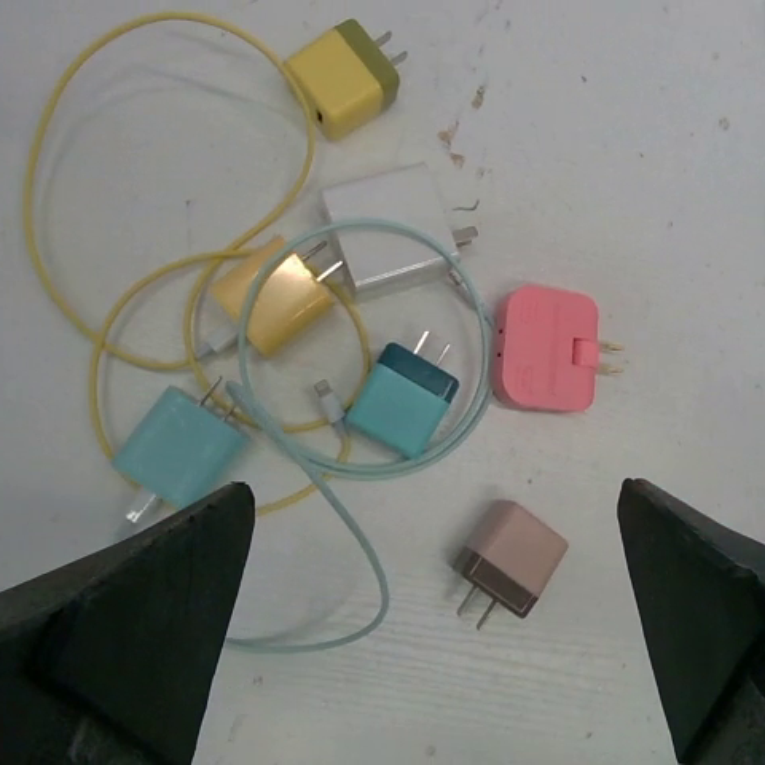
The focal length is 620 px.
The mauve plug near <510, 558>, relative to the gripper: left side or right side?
right

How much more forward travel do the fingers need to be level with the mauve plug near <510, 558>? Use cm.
5.8

